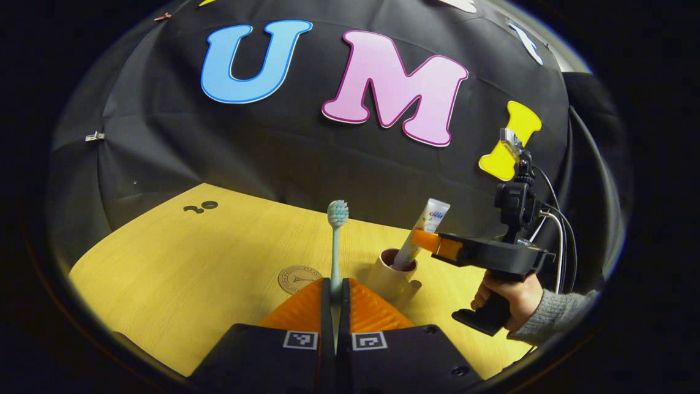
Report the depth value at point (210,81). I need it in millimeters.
Around 352mm.

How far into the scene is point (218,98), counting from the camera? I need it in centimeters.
Around 38.9cm.

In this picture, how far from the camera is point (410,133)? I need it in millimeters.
Around 487mm.

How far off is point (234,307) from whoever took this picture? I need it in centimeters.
Around 23.3cm.

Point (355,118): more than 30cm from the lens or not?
Yes.

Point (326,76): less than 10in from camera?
No.

